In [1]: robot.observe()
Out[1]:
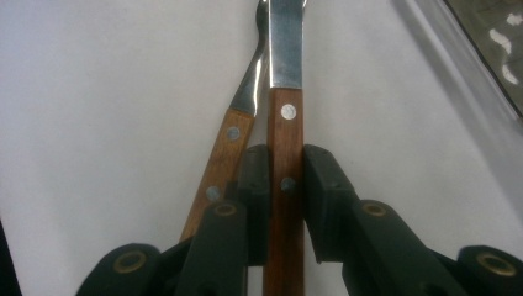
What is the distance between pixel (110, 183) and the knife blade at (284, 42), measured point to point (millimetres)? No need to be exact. Roughly 102 millimeters in a straight line.
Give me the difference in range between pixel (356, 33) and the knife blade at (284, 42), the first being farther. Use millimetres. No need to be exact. That's about 38 millimeters.
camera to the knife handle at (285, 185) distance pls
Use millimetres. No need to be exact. The depth is 90 millimeters.
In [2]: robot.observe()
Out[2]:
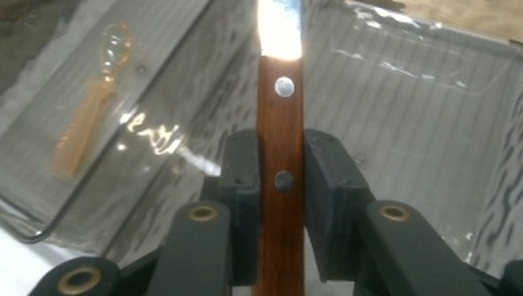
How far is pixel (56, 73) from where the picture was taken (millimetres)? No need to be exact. Depth: 285 millimeters.
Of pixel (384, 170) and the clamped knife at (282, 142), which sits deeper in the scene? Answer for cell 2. pixel (384, 170)
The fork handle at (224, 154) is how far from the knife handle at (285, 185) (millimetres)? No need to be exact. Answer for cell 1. Looks like 37 millimeters.
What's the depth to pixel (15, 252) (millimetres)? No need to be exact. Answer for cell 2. About 227 millimeters.
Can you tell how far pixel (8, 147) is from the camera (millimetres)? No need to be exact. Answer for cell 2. 259 millimeters from the camera.
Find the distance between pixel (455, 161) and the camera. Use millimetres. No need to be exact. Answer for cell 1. About 127 millimeters from the camera.
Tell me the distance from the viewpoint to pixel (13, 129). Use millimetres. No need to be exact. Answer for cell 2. I'd estimate 266 millimeters.
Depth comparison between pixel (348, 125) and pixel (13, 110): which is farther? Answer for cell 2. Pixel (13, 110) sits farther back.
